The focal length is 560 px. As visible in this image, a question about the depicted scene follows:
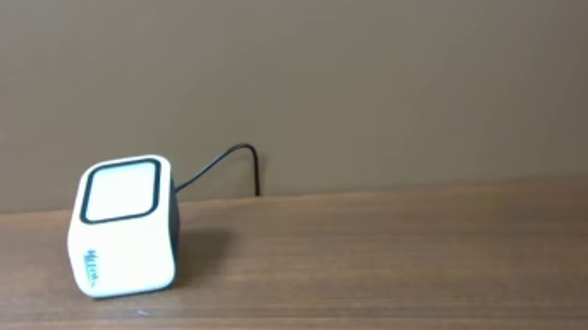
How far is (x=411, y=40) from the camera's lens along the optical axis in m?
0.557

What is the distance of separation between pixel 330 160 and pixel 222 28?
0.180 m

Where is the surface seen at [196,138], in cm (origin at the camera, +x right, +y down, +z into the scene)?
(-10.9, -2.9, 62.7)

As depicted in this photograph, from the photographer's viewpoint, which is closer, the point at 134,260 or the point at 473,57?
the point at 134,260

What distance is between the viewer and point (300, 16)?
1.840ft

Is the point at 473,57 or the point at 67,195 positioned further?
the point at 67,195

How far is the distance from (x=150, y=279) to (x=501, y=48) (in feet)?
1.285

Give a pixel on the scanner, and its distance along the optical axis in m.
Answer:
[124,227], 0.467 m

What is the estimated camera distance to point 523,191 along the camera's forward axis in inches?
22.44

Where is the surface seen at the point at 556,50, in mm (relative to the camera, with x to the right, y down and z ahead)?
(248, -107, 544)

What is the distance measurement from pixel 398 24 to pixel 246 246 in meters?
0.259

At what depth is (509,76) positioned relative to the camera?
55.9 cm

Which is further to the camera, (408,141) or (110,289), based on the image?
(408,141)

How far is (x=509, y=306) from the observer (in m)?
0.403

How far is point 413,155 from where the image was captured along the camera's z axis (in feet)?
1.984

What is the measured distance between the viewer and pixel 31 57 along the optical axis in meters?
0.613

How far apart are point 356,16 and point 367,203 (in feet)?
0.617

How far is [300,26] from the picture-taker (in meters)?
0.565
